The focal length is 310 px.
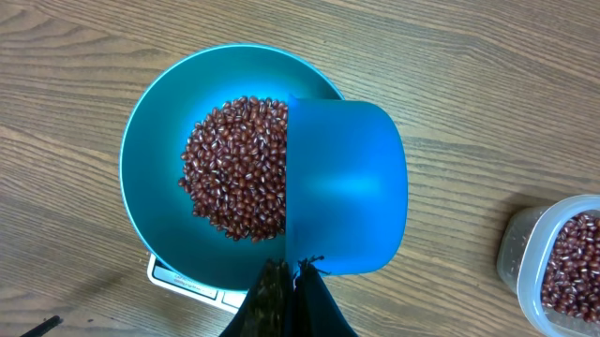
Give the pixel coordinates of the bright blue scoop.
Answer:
(348, 187)

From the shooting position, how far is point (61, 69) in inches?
12.25

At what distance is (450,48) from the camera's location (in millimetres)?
296

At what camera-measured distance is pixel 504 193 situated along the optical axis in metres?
0.296

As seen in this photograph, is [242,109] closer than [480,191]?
Yes

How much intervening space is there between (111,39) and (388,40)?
0.922ft

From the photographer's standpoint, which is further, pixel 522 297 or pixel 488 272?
pixel 488 272

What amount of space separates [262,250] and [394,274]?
14.0 centimetres

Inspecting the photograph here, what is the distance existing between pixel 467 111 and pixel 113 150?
357mm

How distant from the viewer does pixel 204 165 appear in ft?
0.827

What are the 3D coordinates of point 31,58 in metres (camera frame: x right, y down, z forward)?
(-0.275, -0.113, 0.312)

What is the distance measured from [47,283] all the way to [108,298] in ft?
0.220

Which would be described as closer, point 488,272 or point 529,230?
point 529,230

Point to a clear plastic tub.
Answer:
(517, 248)

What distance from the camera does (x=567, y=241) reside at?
269 mm

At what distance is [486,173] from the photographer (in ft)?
0.972

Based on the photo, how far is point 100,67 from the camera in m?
0.309

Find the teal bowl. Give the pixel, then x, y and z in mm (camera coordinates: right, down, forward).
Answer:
[155, 149], at (-109, -14, 233)

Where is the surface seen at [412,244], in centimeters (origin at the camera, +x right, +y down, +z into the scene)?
(11.4, 7.7, 30.1)

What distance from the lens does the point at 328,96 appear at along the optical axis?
0.690ft

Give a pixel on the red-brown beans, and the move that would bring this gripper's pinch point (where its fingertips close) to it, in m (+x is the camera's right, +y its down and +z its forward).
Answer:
[234,168], offset (-0.050, -0.033, 0.152)
